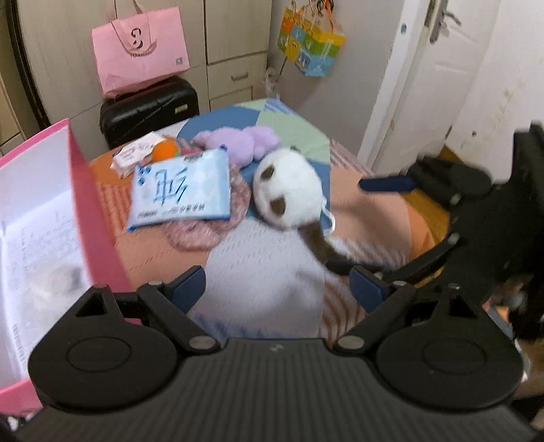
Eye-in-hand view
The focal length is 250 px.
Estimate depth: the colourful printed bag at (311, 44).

0.761 metres

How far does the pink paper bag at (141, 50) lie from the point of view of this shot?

0.633 metres

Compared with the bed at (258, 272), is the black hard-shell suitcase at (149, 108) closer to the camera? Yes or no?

no

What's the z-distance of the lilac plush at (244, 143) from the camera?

0.328 metres

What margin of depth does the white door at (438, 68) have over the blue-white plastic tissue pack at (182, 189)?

0.504 metres

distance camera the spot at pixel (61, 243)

0.240 metres

